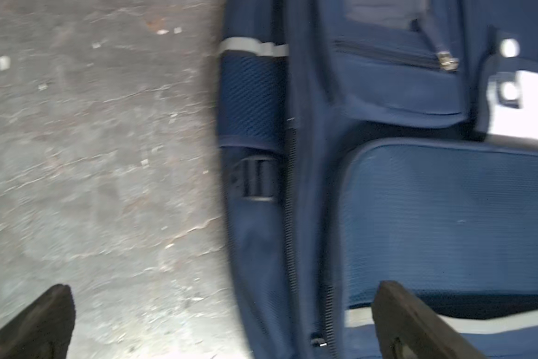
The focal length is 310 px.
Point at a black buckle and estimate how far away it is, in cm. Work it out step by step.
Location: (255, 173)
Opposite edges: (230, 175), (279, 179)
Size in pixels = √((279 - 230)² + (179 - 175)²) = 49 px
True size ≈ 3.8 cm
Distance = focal length × true size / size in pixels = 310 × 3.8 / 49 = 24.0 cm
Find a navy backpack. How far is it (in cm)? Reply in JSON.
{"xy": [409, 127], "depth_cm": 22.1}
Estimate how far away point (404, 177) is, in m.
0.206
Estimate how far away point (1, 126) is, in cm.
24.3
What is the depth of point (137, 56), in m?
0.276
